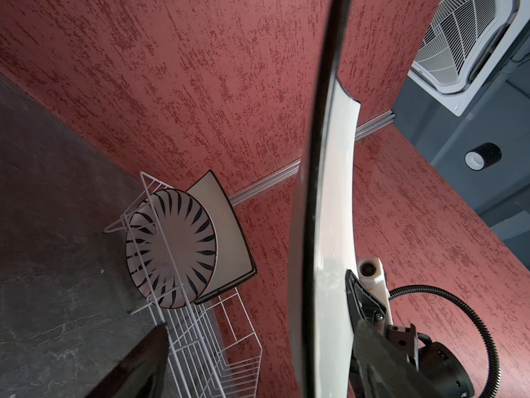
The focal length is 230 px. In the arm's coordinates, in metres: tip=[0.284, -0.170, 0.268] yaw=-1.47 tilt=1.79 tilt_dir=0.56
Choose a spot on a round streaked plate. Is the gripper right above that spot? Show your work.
Round streaked plate: at (187, 228)
Spot straight below the gripper: left of the picture
Error right in the picture: about -0.079 m (as if seen from straight overhead; perspective puts the point's pixel right of the landing spot)
Error up in the picture: about 0.326 m
Picture right, in the arm's axes = (cos(yaw), sin(yaw)) = (cos(-1.47), sin(-1.47)) = (0.101, -0.995)
Picture up, in the arm's axes = (-sin(yaw), cos(yaw)) = (0.995, 0.101)
Move = error right * picture right + error up * picture up = -0.079 * (0.101, -0.995) + 0.326 * (0.995, 0.101) = (0.316, 0.112) m
Goal = tip + move = (0.284, -0.170) + (0.316, 0.112) = (0.600, -0.058) m
Distance to move = sqrt(0.316^2 + 0.112^2) = 0.335 m
Lined up (within 0.02 m)? 0.335 >= 0.02, so no
